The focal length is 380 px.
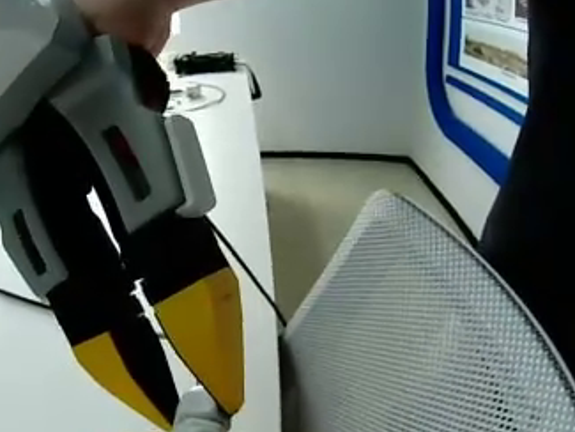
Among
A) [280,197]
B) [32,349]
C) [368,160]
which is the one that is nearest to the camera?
[32,349]

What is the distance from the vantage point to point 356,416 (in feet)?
0.786

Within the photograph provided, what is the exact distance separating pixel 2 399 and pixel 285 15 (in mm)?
2387

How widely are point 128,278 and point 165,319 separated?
0.094 ft

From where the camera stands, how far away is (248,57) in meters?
2.248

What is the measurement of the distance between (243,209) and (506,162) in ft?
4.943

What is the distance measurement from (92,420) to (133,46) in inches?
10.74

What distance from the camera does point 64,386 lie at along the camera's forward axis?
0.256 m

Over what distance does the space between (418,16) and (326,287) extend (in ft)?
8.059

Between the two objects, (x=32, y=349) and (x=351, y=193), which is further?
(x=351, y=193)

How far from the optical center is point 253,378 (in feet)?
0.971

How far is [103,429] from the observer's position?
0.231 m

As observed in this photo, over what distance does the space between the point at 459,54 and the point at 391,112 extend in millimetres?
842

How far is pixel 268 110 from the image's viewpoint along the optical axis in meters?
2.439

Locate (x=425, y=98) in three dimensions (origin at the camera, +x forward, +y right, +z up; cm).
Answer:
(231.0, 94.7, 78.9)

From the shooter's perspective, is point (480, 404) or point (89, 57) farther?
point (480, 404)

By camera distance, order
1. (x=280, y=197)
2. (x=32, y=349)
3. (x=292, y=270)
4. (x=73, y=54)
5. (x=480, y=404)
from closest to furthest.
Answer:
(x=73, y=54) → (x=480, y=404) → (x=32, y=349) → (x=292, y=270) → (x=280, y=197)

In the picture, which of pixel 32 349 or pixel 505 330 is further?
pixel 32 349

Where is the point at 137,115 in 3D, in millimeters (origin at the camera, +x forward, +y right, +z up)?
(106, -44, 32)

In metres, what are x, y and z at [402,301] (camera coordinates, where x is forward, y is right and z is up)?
(0.239, 0.079, -0.054)

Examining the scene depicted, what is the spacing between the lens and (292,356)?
32.1cm

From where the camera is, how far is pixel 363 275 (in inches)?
10.64

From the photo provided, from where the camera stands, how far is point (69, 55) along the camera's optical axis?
0.092m
